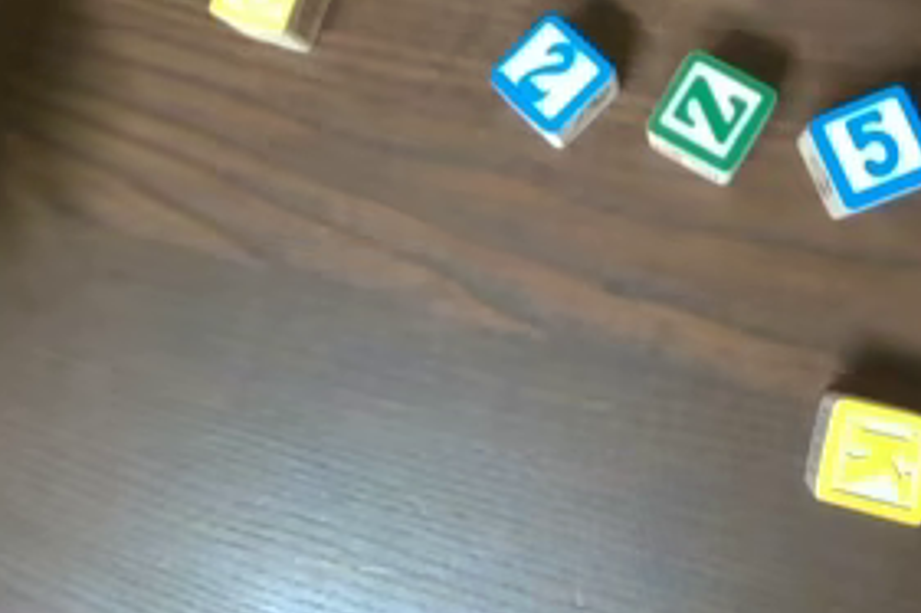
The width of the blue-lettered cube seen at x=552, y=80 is 3.4 cm.
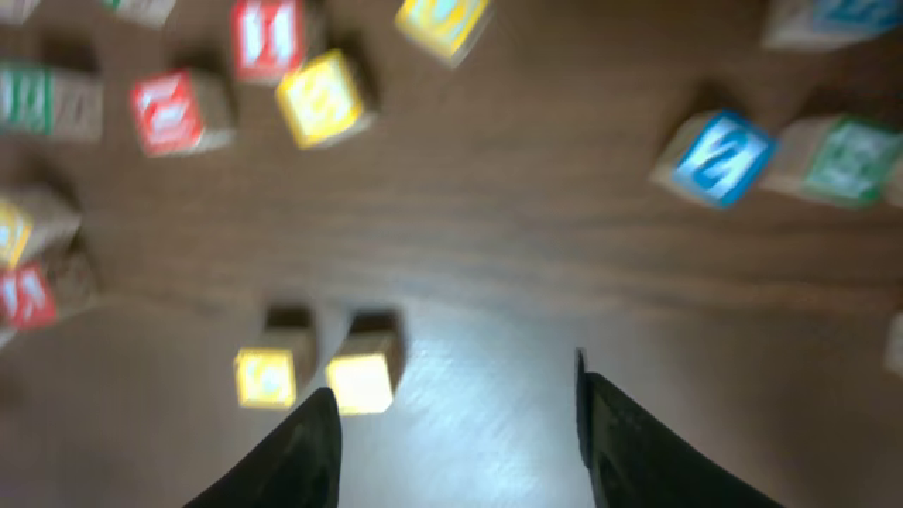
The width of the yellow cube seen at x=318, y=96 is 3.5 cm.
